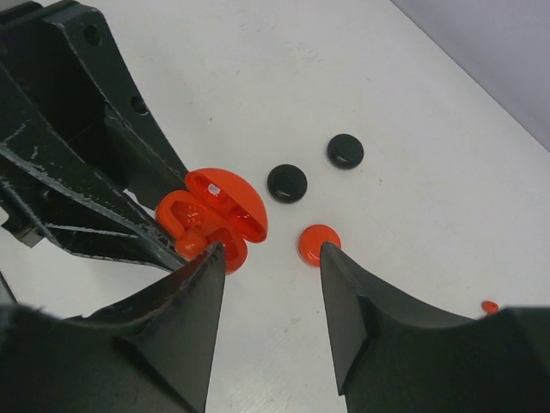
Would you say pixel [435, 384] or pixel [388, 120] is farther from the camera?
pixel [388, 120]
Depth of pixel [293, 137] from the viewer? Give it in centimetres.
about 44.5 cm
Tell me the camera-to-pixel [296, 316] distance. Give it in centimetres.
about 35.6 cm
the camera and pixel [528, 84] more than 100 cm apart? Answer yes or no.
no
